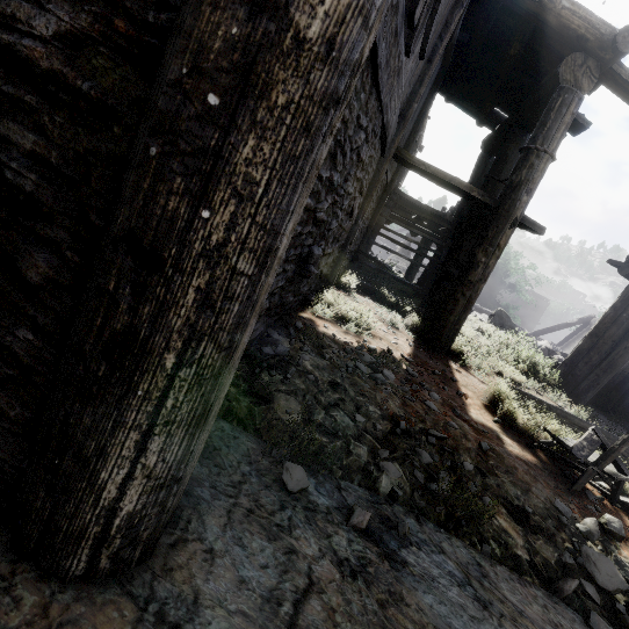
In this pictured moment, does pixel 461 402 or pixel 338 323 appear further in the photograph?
pixel 338 323

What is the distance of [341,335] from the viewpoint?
449cm

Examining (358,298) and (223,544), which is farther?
(358,298)

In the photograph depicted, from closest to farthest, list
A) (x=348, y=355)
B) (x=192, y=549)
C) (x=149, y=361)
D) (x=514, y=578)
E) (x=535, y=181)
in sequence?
(x=149, y=361) < (x=192, y=549) < (x=514, y=578) < (x=348, y=355) < (x=535, y=181)

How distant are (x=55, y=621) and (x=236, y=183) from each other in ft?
4.53

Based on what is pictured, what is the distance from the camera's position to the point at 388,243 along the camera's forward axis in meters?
50.8

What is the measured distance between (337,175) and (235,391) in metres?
1.85

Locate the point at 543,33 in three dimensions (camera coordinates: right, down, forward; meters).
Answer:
(3.70, -4.55, 5.87)

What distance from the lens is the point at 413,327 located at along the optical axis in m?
6.60

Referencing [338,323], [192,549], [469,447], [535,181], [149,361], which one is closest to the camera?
[149,361]

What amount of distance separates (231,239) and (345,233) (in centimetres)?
436

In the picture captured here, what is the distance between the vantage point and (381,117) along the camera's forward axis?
341 cm

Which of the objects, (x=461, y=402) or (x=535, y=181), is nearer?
(x=461, y=402)

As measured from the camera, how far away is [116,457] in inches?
44.2

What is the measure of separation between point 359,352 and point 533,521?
2.06m

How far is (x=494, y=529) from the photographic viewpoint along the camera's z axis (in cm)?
270

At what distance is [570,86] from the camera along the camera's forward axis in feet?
17.0

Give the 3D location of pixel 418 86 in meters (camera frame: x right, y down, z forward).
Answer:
(1.54, -3.39, 5.40)

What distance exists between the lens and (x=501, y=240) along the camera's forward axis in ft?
18.6

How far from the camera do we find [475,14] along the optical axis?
661cm

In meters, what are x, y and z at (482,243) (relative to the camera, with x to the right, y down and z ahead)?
(2.58, -1.11, 5.76)

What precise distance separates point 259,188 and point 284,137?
0.50 feet

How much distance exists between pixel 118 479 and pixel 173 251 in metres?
0.73
